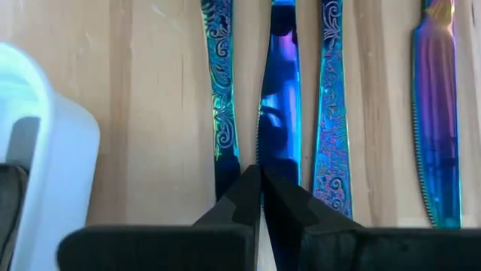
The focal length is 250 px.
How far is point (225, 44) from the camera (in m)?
0.111
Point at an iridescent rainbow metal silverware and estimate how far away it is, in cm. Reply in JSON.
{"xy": [434, 108], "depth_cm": 11.5}
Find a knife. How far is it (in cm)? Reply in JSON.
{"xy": [279, 124], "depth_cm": 10.9}
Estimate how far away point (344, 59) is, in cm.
11.6
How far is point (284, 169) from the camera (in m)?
0.107
